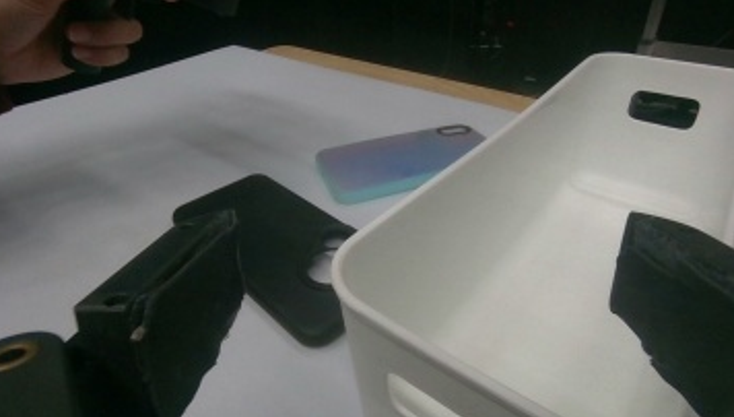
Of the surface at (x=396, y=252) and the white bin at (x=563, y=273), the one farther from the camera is the white bin at (x=563, y=273).
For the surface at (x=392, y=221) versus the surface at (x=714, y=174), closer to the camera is the surface at (x=392, y=221).
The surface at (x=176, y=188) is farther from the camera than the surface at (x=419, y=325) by 16 centimeters.
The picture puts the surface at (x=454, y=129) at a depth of 41 centimeters.
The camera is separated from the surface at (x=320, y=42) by 163 centimeters.
